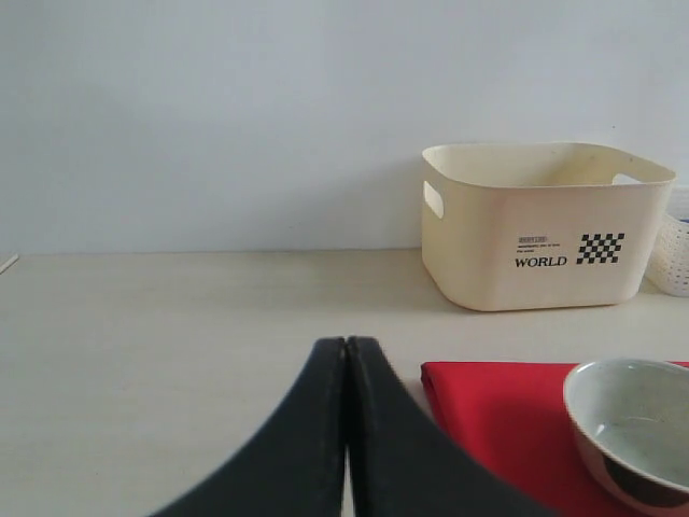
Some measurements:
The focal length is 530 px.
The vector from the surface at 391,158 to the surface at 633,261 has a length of 27 centimetres.
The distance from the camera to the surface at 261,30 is 55 centimetres.
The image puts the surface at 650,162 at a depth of 53 centimetres.
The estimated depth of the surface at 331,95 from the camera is 59 centimetres.
